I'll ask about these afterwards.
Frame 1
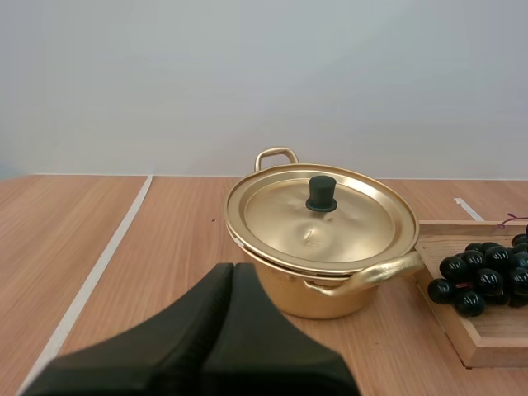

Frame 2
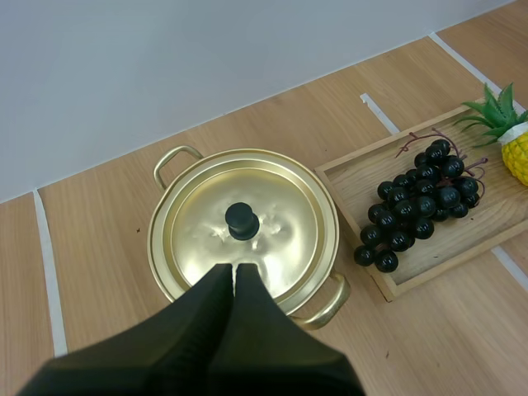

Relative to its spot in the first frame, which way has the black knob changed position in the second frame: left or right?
left
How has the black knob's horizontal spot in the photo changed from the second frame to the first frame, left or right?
right
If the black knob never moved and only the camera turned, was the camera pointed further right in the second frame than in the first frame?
yes
